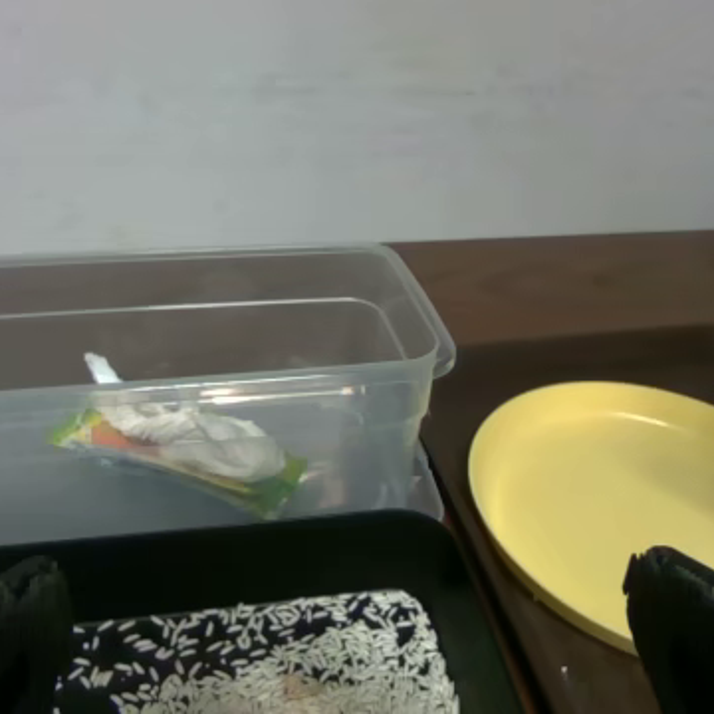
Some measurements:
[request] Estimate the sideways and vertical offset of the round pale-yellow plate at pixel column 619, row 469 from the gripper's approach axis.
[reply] Right: 15.1 centimetres, down: 13.7 centimetres
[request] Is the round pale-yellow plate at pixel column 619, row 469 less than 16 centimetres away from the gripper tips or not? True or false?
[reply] False
